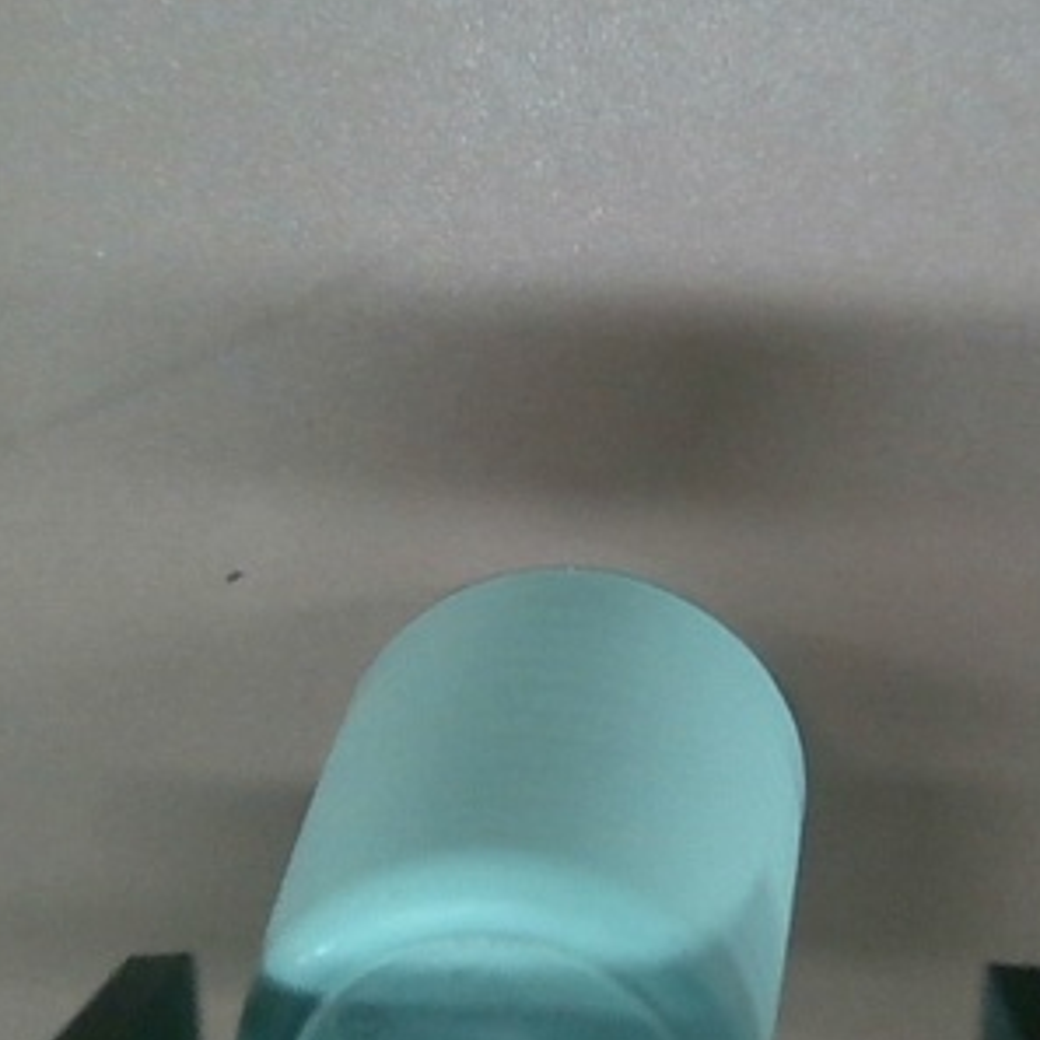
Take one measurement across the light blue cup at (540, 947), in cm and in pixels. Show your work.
True size: about 5.6 cm
Edges: (284, 884), (777, 1007)
Size in pixels = sqrt((777 - 284)^2 + (1007 - 884)^2) = 508 px
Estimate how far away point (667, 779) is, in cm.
17.0
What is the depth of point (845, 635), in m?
0.212
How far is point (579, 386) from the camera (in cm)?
20.4
